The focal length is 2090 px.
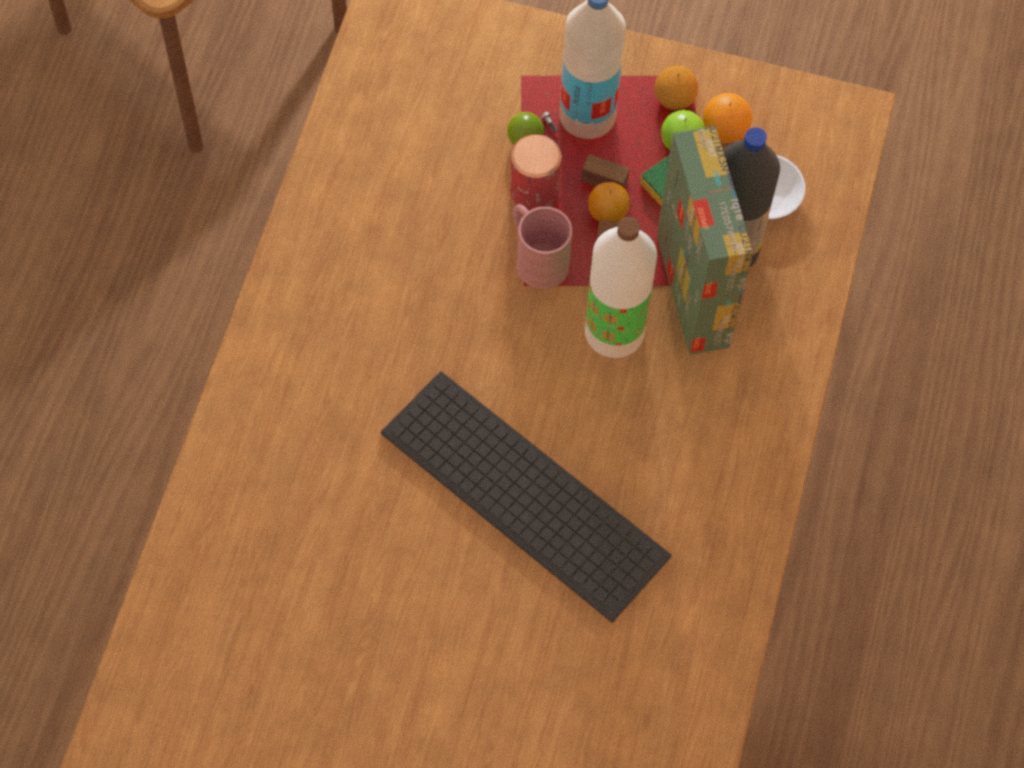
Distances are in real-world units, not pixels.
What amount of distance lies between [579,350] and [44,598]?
1.098 meters

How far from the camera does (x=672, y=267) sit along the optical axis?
308.2cm

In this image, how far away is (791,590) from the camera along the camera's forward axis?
3.590 meters

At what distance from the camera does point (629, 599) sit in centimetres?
289.7

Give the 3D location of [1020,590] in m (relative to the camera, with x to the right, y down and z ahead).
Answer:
(0.874, 0.355, 3.597)

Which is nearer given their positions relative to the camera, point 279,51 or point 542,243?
point 542,243

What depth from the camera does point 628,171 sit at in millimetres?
3168

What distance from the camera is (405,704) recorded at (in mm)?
2841

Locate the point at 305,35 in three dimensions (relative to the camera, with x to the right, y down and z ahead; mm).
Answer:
(-401, -677, 4067)

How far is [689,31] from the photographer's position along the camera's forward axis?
4086mm

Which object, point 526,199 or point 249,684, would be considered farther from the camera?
point 526,199

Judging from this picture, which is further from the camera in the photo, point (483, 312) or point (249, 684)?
point (483, 312)

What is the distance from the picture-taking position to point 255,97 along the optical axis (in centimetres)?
400.3

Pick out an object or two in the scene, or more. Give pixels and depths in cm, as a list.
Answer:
- block [603,172]: 316.5 cm
- bottle [620,289]: 288.3 cm

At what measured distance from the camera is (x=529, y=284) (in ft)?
10.227

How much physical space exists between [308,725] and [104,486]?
97.5 centimetres

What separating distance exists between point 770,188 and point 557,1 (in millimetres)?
1299

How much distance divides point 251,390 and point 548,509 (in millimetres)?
470
